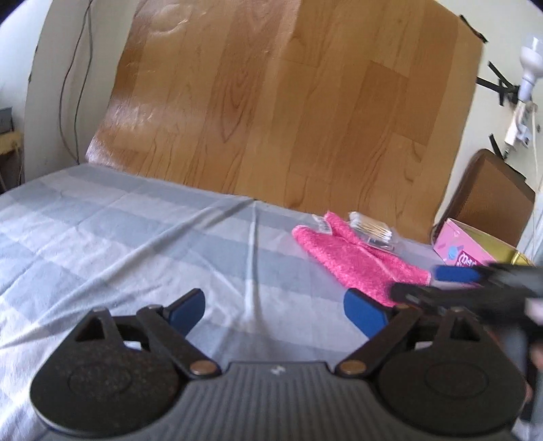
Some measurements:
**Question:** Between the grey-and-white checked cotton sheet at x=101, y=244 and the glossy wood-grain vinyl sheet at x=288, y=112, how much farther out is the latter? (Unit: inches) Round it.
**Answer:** 9 in.

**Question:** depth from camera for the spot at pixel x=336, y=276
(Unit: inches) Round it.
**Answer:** 10 in.

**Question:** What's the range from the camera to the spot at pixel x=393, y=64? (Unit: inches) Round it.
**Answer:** 14 in.

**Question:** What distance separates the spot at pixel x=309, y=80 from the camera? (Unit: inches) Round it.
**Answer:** 15 in.

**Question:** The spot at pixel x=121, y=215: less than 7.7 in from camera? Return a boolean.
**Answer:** False

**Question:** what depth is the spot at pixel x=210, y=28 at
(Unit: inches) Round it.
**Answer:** 13 in.

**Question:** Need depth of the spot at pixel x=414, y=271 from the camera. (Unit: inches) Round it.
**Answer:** 12 in.

